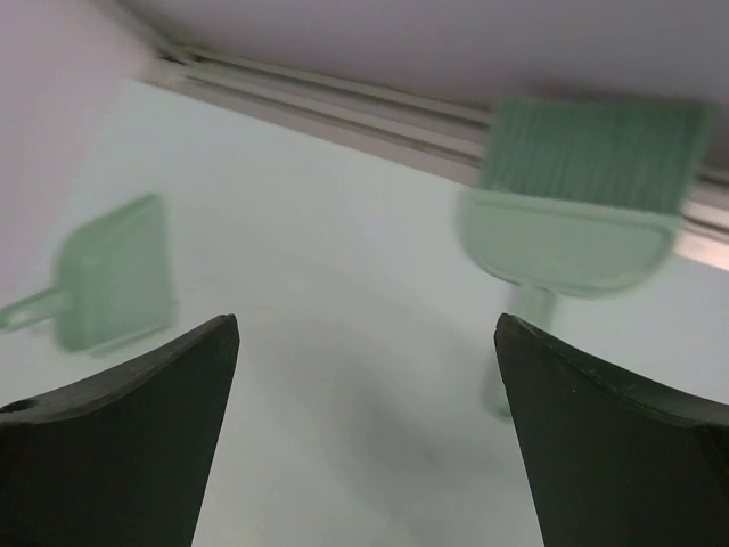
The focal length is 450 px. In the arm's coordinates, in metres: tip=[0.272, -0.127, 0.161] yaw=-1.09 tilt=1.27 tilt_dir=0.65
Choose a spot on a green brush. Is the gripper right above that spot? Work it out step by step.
Green brush: at (581, 217)
Spot straight below the gripper: (475, 365)
Gap right in the picture ≈ 0.071 m
Gap up in the picture ≈ 0.082 m
Picture right, in the arm's axes = (cos(yaw), sin(yaw)) = (cos(-1.09), sin(-1.09)) = (0.462, -0.887)
Picture up, in the arm's axes = (-sin(yaw), cos(yaw)) = (0.887, 0.462)
Move = gap right * picture right + gap up * picture up = 0.071 * (0.462, -0.887) + 0.082 * (0.887, 0.462) = (0.106, -0.025) m
Target = tip + move = (0.272, -0.127) + (0.106, -0.025) = (0.378, -0.152) m
Distance to move = sqrt(0.106^2 + (-0.025)^2) = 0.109 m
Lined up (within 0.02 m)? 0.109 >= 0.02, so no
